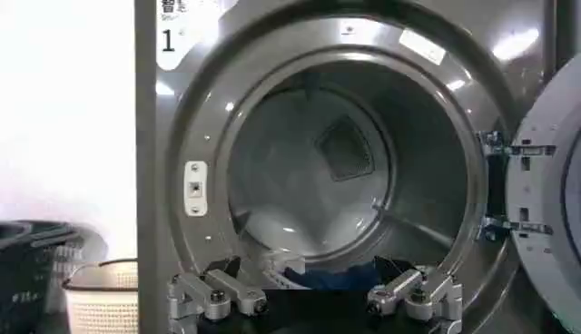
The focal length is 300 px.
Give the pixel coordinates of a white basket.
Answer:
[100, 296]

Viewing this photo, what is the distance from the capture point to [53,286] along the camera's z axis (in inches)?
6.10

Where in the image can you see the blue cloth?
[327,276]

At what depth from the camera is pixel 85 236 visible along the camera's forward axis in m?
0.17

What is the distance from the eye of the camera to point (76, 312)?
0.13 metres

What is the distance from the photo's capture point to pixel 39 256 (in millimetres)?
146

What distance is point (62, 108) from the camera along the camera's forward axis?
166mm

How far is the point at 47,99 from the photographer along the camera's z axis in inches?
6.51

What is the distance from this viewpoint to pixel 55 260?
15.6 cm
